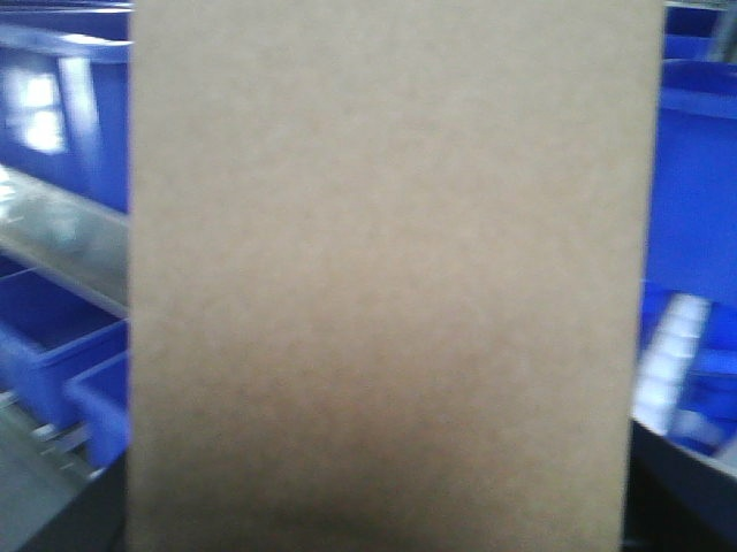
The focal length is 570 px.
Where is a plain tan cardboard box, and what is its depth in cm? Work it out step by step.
Position in the image: (386, 277)
Edges: (130, 276), (639, 276)
Apparent size = 639 - 130 = 509 px
Physical size ≈ 6.6 cm
Depth = focal length * physical size / apparent size = 570 * 6.6 / 509 = 7.4 cm
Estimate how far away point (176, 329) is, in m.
0.08
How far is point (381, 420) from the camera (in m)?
0.07
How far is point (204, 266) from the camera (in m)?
0.07
